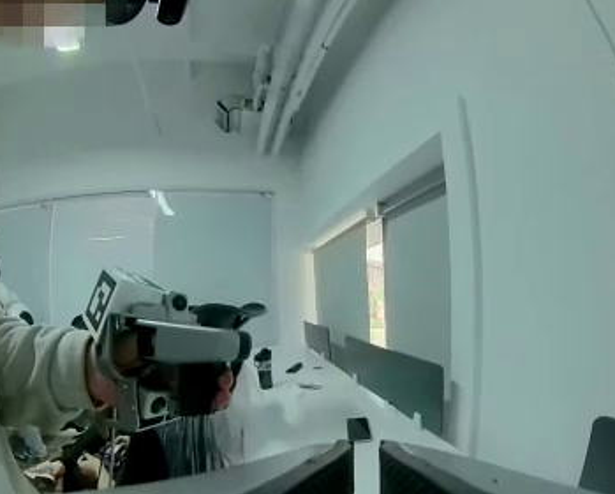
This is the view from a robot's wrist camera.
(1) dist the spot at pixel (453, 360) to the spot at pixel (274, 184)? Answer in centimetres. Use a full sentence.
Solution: A straight line from the spot at pixel (453, 360) to the spot at pixel (274, 184) would be 255 cm long.
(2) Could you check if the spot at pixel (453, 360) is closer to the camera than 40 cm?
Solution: no
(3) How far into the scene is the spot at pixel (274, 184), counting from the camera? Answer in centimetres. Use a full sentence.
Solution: Judging by eye, the spot at pixel (274, 184) is 288 cm from the camera.
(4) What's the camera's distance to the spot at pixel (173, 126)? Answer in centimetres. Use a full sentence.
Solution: The camera is separated from the spot at pixel (173, 126) by 270 cm.
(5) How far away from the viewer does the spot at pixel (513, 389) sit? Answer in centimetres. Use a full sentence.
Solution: The spot at pixel (513, 389) is at a depth of 48 cm.
